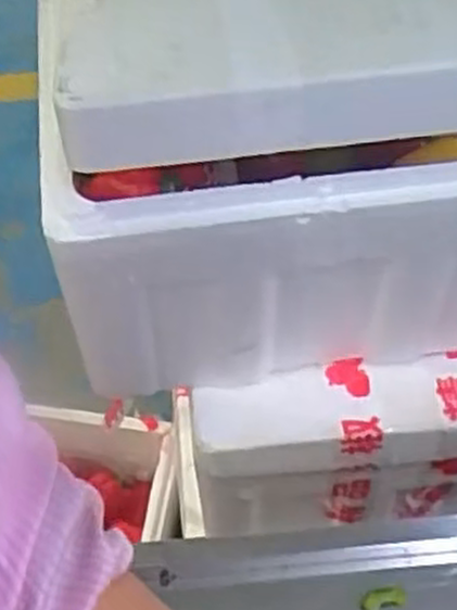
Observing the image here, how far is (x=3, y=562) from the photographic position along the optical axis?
1.198 feet

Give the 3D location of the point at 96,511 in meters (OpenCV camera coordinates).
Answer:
(-0.063, 0.098, 0.407)

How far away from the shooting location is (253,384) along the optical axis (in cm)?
82.2

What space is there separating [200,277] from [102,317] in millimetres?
87

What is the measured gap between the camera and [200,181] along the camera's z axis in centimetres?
62.7

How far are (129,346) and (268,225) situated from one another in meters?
0.175

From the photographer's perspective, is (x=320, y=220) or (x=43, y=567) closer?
(x=43, y=567)

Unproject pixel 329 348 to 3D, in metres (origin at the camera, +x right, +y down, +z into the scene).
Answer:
(0.094, 0.040, 0.801)

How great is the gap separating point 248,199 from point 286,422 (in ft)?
0.844

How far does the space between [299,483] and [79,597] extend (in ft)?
1.737

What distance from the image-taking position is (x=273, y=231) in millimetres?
632

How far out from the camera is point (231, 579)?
0.602 meters

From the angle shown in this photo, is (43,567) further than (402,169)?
No

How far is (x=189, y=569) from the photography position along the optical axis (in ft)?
1.964

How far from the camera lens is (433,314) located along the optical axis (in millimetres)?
745

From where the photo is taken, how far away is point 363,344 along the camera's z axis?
2.632ft

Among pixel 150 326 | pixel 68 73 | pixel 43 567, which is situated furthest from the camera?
pixel 150 326

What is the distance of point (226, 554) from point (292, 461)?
22.4cm

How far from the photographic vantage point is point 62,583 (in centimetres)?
37.1

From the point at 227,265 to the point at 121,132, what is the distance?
0.140m

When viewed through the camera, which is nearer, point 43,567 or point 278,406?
point 43,567

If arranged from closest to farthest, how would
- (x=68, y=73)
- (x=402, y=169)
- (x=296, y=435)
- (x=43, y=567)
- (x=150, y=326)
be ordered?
(x=43, y=567) < (x=68, y=73) < (x=402, y=169) < (x=150, y=326) < (x=296, y=435)

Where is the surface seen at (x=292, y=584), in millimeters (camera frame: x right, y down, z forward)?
(44, 193, 603)
